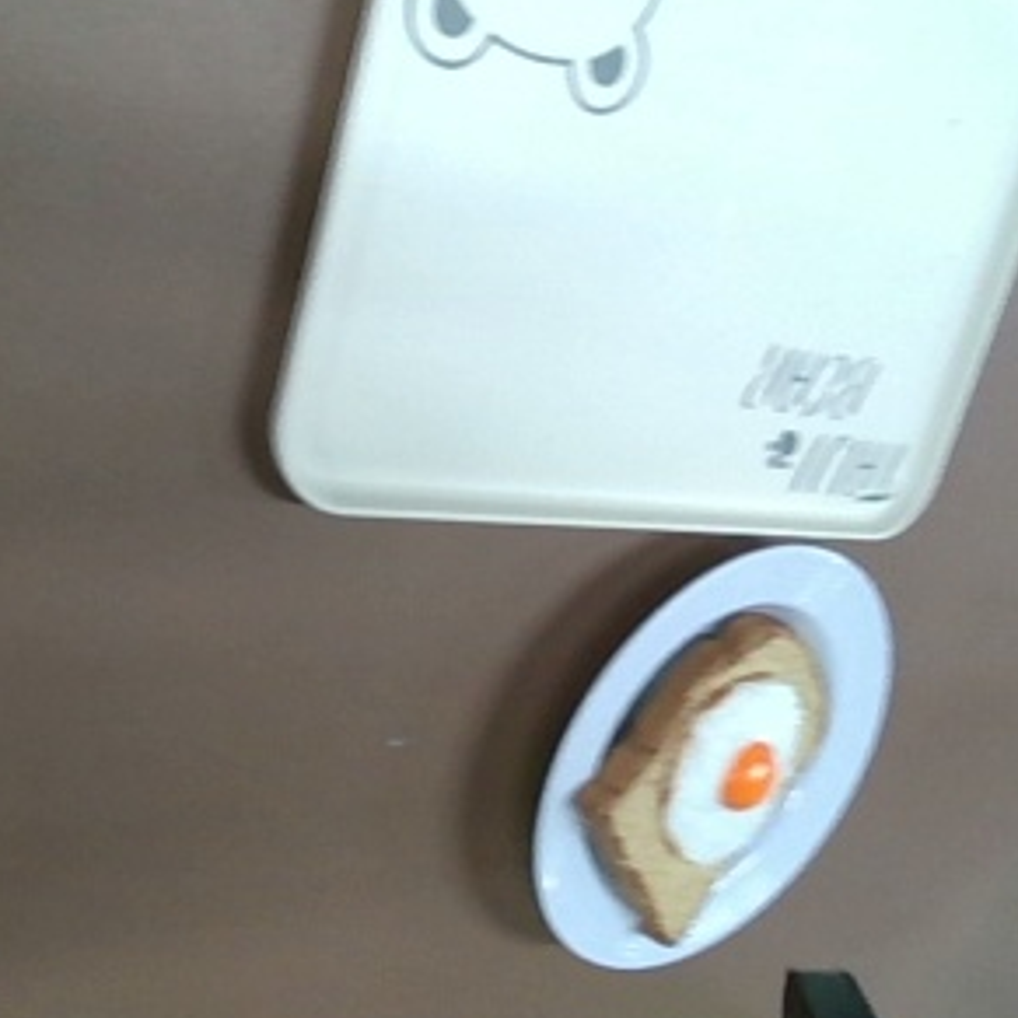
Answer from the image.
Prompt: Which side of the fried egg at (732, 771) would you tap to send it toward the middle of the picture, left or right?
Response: right

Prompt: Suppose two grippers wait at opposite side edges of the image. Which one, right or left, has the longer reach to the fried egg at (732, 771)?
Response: left

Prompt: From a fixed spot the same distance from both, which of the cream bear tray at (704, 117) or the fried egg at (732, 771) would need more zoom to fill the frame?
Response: the fried egg

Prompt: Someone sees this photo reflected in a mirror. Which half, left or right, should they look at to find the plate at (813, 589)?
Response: left

